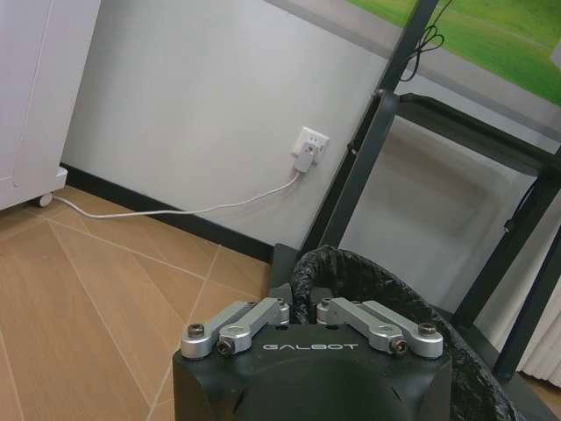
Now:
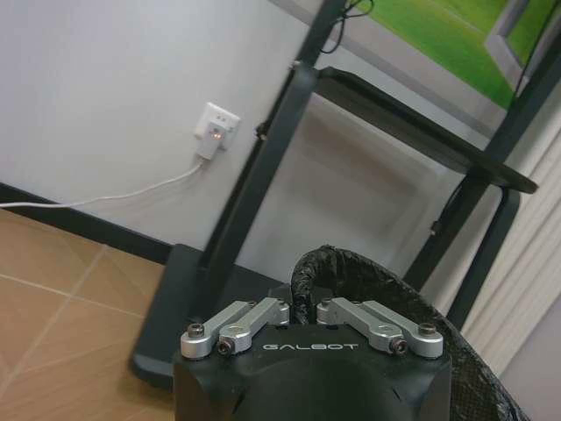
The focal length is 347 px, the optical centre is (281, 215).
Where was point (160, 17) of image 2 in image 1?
[268, 63]
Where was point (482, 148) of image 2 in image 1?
[553, 152]
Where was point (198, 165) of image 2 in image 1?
[295, 177]
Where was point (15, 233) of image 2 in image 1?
[160, 234]
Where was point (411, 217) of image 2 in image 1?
[485, 219]
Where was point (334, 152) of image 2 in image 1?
[410, 162]
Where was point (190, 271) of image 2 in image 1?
[292, 264]
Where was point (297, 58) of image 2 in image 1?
[380, 87]
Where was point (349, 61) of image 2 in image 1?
[422, 85]
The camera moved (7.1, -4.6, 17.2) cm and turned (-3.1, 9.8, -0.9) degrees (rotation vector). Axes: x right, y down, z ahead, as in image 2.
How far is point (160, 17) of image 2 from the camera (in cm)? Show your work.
Match in image 1: (268, 63)
Lens distortion: small
Without the rotation = (268, 63) rotated by (3.1, -9.8, 0.9) degrees = (209, 36)
Disparity in x = 209 - 160 = 49 px
Pixels from centre = 209 - 281 = -72 px
Depth = (focal length * move right - pixels from centre * move ahead) / disparity = (347 * 7.1 - (-72) * 17.2) / 49 = (2463.7 - (-1238.4)) / 49 = 3702.1 / 49 = 75.6 cm
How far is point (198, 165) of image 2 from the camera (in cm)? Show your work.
Match in image 1: (295, 177)
Lens distortion: small
Without the rotation = (295, 177) rotated by (3.1, -9.8, 0.9) degrees = (236, 157)
Disparity in x = 236 - 198 = 38 px
Pixels from centre = 236 - 281 = -45 px
Depth = (focal length * move right - pixels from centre * move ahead) / disparity = (347 * 7.1 - (-45) * 17.2) / 38 = (2463.7 - (-774)) / 38 = 3237.7 / 38 = 85.2 cm
